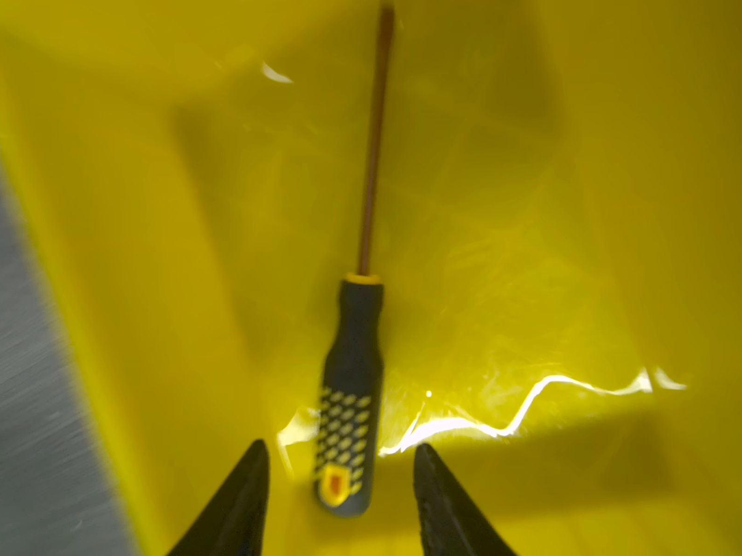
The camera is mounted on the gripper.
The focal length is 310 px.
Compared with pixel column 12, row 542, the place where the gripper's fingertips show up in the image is higher.
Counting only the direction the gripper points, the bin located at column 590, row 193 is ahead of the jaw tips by 52 millimeters.
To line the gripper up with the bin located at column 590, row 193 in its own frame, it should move 85 millimeters to the right and 63 millimeters up.
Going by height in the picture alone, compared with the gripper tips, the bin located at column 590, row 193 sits higher.
